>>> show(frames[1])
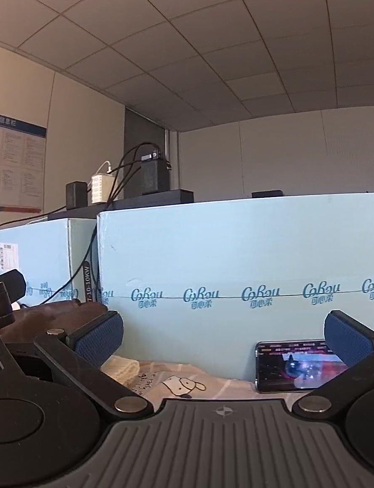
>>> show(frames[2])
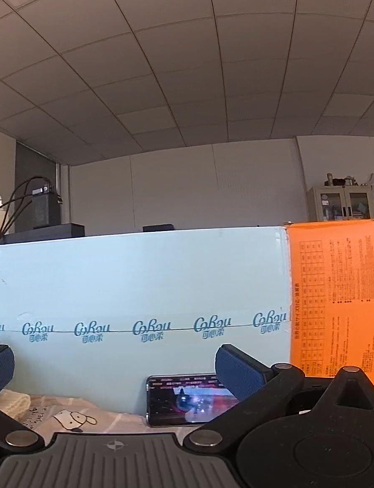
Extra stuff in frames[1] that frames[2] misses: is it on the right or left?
left
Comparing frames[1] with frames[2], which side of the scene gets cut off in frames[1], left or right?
right
